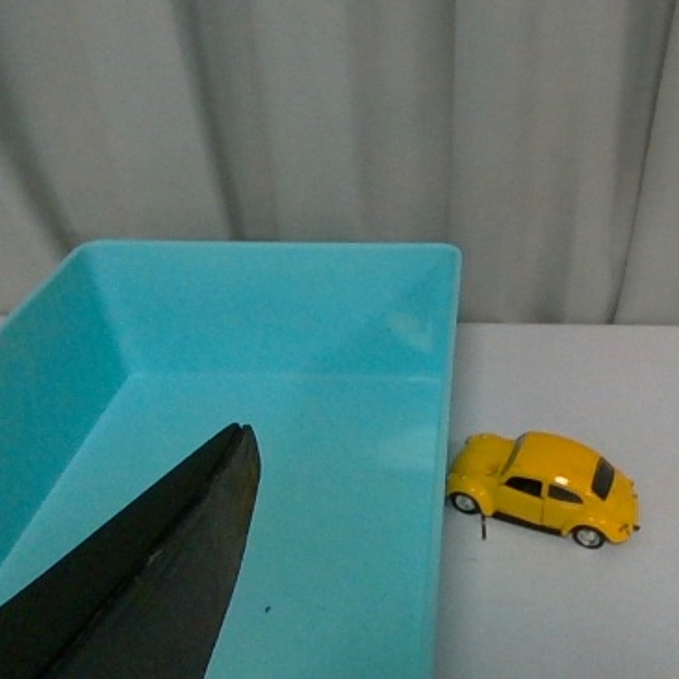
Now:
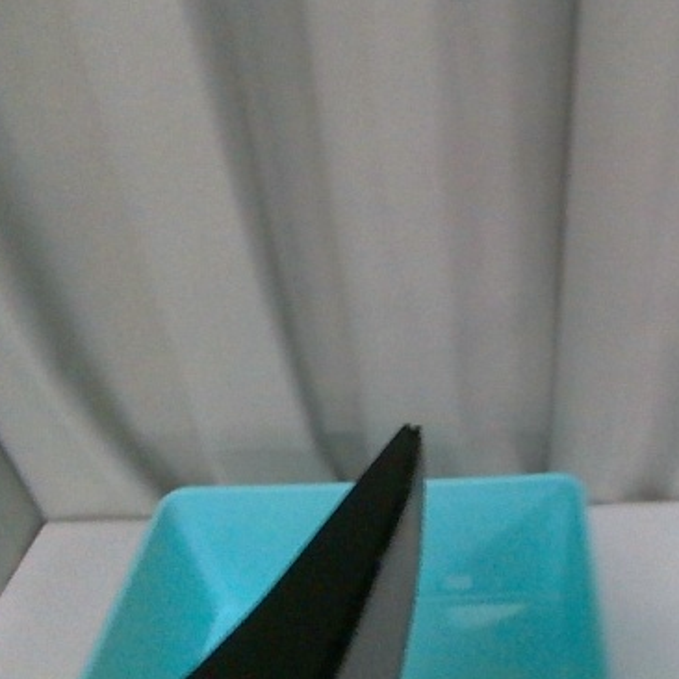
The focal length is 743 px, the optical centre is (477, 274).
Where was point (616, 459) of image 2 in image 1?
[508, 267]
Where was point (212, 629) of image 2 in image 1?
[118, 392]
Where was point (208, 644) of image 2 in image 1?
[111, 404]
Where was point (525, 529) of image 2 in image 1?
[409, 298]
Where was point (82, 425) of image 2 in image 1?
[15, 195]
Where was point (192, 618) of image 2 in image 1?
[98, 364]
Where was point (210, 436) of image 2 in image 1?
[132, 215]
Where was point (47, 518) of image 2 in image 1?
out of view
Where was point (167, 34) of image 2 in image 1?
out of view
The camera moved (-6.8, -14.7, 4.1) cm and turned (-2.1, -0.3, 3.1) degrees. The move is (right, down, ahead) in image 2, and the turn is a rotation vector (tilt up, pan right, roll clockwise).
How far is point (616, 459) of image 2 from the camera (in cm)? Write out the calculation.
In image 1: (508, 267)
Lens distortion: small
Without the rotation = (508, 267) rotated by (2.1, 0.3, -3.1) degrees = (511, 238)
Parallax in y = 238 - 459 = -221 px
Pixels from centre = 238 - 274 = -36 px
Depth = (focal length * move down - pixels from centre * move ahead) / parallax = (743 * (-14.7) - (-36) * 4.1) / (-221) = (-10922.1 - (-147.6)) / (-221) = -10774.5 / (-221) = 48.8 cm
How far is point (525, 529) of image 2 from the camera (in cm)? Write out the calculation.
In image 1: (409, 298)
Lens distortion: small
Without the rotation = (409, 298) rotated by (2.1, 0.3, -3.1) degrees = (414, 274)
Parallax in y = 274 - 529 = -255 px
Pixels from centre = 274 - 274 = 0 px
Depth = (focal length * move down - pixels from centre * move ahead) / parallax = (743 * (-14.7) - 0 * 4.1) / (-255) = (-10922.1 - 0) / (-255) = -10922.1 / (-255) = 42.8 cm
